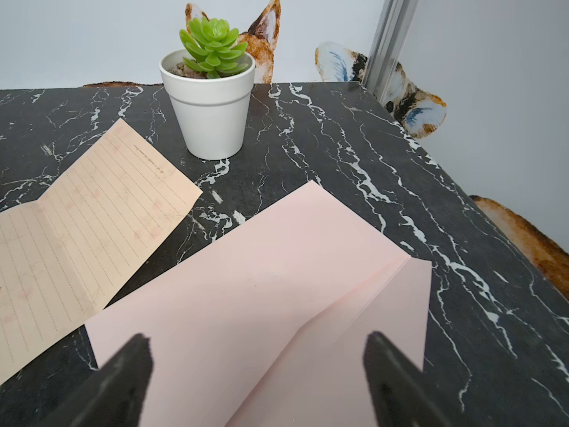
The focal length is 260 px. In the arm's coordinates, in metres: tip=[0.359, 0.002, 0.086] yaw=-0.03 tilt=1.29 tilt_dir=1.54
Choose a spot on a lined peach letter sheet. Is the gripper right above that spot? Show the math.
Lined peach letter sheet: pixel (63, 247)
Going straight down, the gripper lands at: (255, 398)
Error right in the image ≈ -0.154 m
Error up in the image ≈ 0.088 m
Image right, in the arm's axes = (cos(yaw), sin(yaw)) = (cos(-0.03), sin(-0.03)) = (1.000, -0.030)
Image up, in the arm's axes = (-sin(yaw), cos(yaw)) = (0.030, 1.000)
Move = error right × image right + error up × image up = -0.154 × (1.000, -0.030) + 0.088 × (0.030, 1.000) = (-0.151, 0.093) m
New position = tip + move = (0.359, 0.002) + (-0.151, 0.093) = (0.208, 0.095) m
Length of the move = √((-0.151)² + 0.093²) = 0.177 m
Lined up (within 0.02 m)? 0.177 ≥ 0.02, so no
